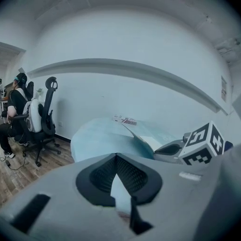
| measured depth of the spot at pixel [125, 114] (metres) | 1.066 |
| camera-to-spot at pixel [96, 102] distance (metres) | 1.039 |
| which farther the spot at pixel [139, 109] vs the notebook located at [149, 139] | spot at pixel [139, 109] |
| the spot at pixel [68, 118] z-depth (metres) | 1.114 |
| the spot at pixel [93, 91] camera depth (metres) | 1.005 |
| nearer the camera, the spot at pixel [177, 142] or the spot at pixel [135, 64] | spot at pixel [177, 142] |
